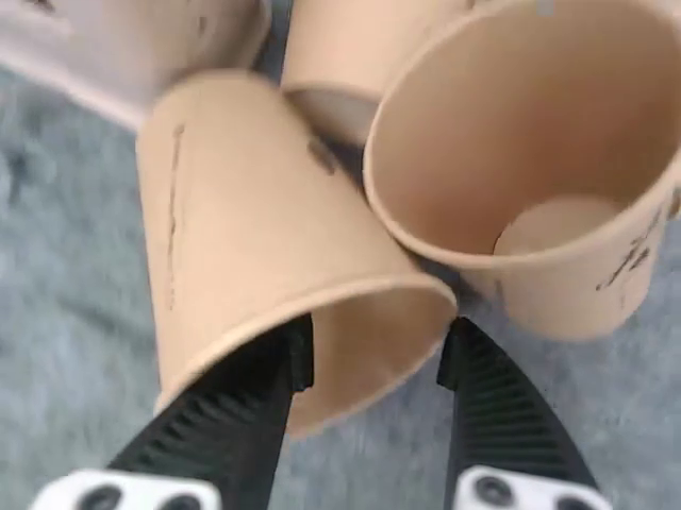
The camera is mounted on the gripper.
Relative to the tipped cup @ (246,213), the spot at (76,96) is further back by 59 mm.
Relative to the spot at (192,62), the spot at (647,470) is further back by 35 mm.
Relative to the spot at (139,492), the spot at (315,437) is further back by 99 mm.
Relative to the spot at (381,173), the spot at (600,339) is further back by 62 mm.
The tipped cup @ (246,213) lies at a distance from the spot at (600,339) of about 150 mm.
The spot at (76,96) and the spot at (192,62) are 54 mm apart.
